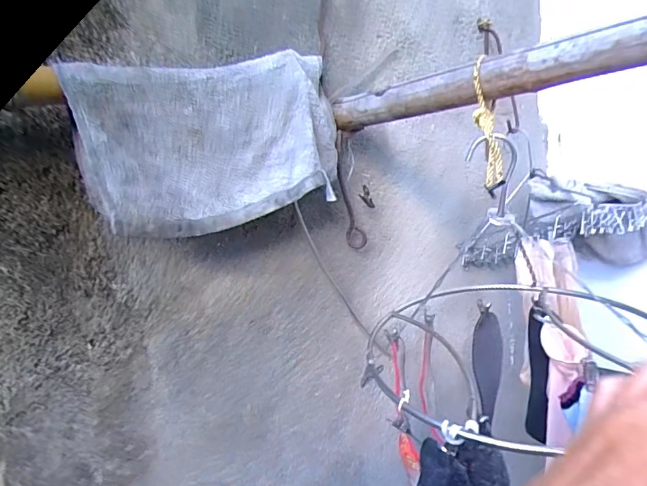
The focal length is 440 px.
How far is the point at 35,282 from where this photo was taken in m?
0.467

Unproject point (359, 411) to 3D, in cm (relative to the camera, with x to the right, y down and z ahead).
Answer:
(5.9, 27.7, 72.8)

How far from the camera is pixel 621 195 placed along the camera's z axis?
0.822 m

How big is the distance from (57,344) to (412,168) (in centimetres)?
58.5

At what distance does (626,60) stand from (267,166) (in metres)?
0.371

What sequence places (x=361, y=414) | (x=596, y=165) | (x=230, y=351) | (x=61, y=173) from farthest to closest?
(x=596, y=165) → (x=361, y=414) → (x=230, y=351) → (x=61, y=173)

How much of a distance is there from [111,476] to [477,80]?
592 mm

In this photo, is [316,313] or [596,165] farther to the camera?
[596,165]

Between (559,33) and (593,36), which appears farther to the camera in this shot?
(559,33)

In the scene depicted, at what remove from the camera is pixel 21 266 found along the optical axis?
17.84 inches

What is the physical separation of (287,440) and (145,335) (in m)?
0.270

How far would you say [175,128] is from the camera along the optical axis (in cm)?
47.4

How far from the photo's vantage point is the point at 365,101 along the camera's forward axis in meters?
0.588

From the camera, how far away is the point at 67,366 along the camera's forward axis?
1.557ft

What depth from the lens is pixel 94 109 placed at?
428 mm

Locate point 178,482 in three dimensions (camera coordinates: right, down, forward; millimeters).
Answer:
(-179, 294, 546)

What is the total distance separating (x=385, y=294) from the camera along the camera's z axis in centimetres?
74.9

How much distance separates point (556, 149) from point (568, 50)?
28.35 inches

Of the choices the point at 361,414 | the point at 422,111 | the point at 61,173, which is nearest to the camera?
the point at 61,173

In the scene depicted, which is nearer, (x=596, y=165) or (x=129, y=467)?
(x=129, y=467)

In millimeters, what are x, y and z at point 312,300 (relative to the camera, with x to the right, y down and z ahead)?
(-16, 85, 656)

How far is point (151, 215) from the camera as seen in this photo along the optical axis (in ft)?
1.463

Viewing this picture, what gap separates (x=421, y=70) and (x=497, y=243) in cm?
35.3
